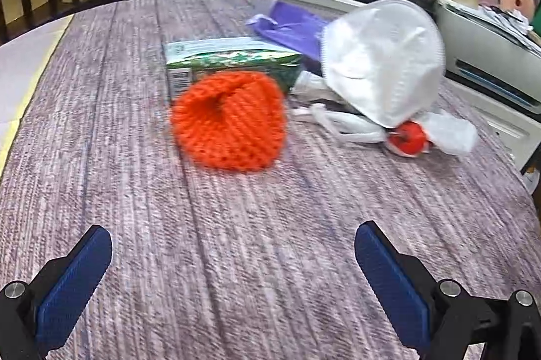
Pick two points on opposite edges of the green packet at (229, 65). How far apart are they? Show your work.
True span ≈ 11.9 cm
Endpoints: (165, 70), (301, 61)
Apparent span = sqrt((301 - 165)^2 + (70 - 61)^2) = 136 px
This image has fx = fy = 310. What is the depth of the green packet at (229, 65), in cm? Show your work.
Depth = focal length * true span / apparent span = 310 * 11.9 / 136 = 27.1 cm
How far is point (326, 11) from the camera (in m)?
0.61
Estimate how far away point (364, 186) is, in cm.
21.1
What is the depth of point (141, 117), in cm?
26.1
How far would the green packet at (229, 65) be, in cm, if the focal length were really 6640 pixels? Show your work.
Depth = focal length * true span / apparent span = 6640 * 11.9 / 136 = 581.0 cm
